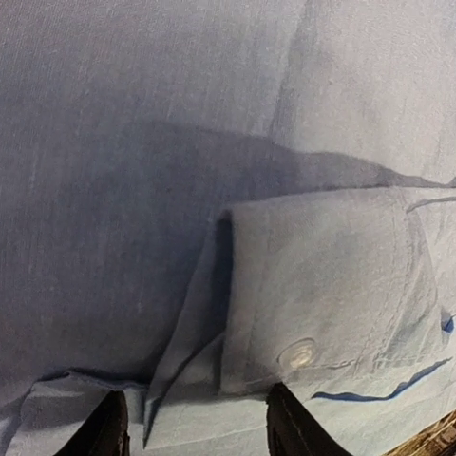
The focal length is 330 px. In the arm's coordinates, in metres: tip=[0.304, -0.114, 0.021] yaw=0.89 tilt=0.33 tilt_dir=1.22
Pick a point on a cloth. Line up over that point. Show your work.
Cloth: at (80, 137)
Going straight down, the gripper lands at: (199, 401)
Offset right in the image ~ -0.023 m
Offset up in the image ~ 0.079 m
Image right, in the arm's axes = (cos(yaw), sin(yaw)) = (cos(0.89), sin(0.89)) = (0.629, 0.777)
Image up, in the arm's axes = (-sin(yaw), cos(yaw)) = (-0.777, 0.629)
Move = offset right * image right + offset up * image up = -0.023 * (0.629, 0.777) + 0.079 * (-0.777, 0.629) = (-0.076, 0.032) m
Goal = tip + move = (0.304, -0.114) + (-0.076, 0.032) = (0.228, -0.082) m
Length of the move = sqrt((-0.076)**2 + 0.032**2) = 0.082 m
Already lined up (within 0.02 m)? 0.082 >= 0.02, so no
